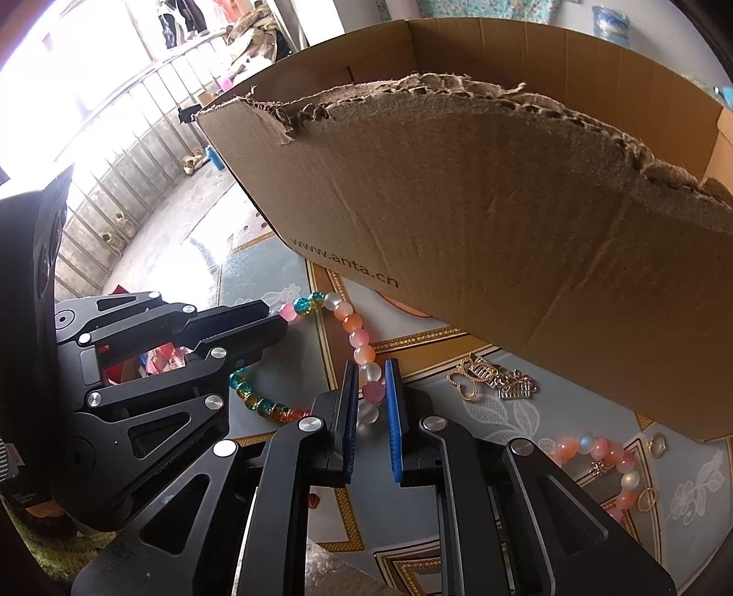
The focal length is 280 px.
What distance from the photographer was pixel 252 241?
0.677 feet

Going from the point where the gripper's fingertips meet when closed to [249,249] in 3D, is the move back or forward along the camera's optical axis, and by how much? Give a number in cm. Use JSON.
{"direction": "forward", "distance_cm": 7.3}

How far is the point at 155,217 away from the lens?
1.569 meters

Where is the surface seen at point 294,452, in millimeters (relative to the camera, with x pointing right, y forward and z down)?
(-21, 63, 39)

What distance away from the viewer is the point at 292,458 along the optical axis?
2.41 inches

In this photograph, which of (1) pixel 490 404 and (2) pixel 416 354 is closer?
(1) pixel 490 404

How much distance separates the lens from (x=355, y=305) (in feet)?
0.500

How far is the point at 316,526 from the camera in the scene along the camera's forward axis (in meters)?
0.098

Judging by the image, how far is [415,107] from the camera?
0.045 metres

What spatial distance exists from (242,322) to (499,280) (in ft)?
0.415

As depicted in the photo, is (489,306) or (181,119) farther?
(181,119)

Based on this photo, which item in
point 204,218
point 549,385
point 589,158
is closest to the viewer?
point 589,158

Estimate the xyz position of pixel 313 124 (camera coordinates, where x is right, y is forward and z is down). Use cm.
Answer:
(-1.6, 6.3, -4.7)

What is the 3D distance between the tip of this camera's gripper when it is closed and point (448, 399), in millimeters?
35

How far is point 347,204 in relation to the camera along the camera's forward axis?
0.299ft

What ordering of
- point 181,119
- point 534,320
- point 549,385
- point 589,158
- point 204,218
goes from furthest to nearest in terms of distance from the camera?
1. point 181,119
2. point 204,218
3. point 549,385
4. point 534,320
5. point 589,158

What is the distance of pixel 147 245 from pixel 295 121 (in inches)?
79.24

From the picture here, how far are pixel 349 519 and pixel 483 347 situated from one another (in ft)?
0.332

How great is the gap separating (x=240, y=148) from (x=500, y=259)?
10.4cm

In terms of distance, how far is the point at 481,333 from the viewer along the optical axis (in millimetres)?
119

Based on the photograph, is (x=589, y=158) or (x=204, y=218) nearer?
(x=589, y=158)

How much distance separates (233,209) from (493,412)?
0.271 m

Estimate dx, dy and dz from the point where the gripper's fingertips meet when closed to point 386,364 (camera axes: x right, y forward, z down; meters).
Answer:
(0.004, -0.015, -0.011)

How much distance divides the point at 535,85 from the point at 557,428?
25.7 centimetres

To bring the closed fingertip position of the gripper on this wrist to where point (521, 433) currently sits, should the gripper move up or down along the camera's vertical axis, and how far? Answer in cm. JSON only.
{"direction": "down", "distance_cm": 2.0}

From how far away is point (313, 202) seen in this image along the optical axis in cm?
10.3

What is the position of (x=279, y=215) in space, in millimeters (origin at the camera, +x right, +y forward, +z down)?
(-49, 134, -44)
